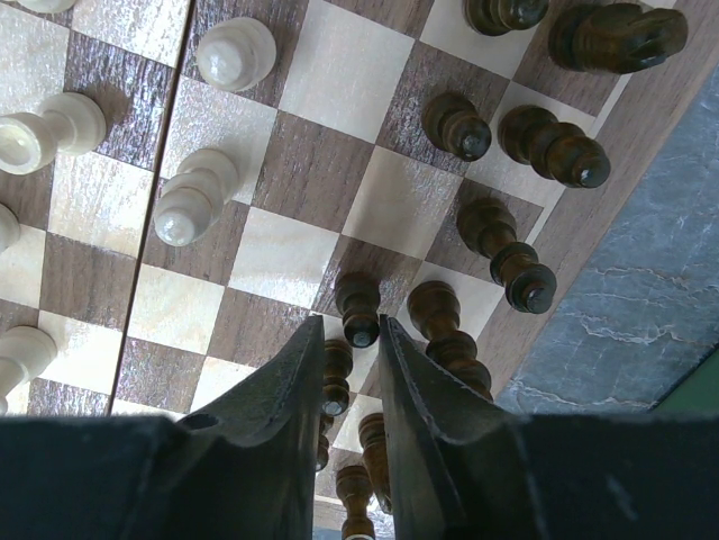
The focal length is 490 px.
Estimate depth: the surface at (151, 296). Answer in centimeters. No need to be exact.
16 centimeters
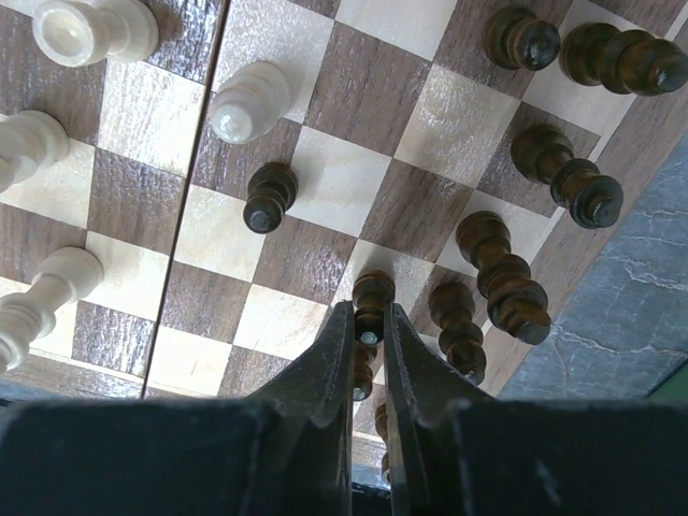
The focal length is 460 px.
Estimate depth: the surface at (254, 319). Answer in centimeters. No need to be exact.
18 centimeters
